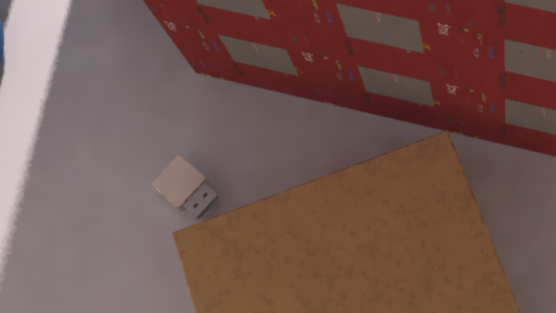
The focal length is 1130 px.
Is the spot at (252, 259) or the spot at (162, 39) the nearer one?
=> The spot at (252, 259)
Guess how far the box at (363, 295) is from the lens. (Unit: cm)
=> 45.0 cm
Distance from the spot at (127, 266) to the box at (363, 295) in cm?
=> 12.0 cm
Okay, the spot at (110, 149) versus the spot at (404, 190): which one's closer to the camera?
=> The spot at (404, 190)
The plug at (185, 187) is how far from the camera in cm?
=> 51.0 cm
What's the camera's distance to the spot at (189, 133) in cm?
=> 52.7 cm
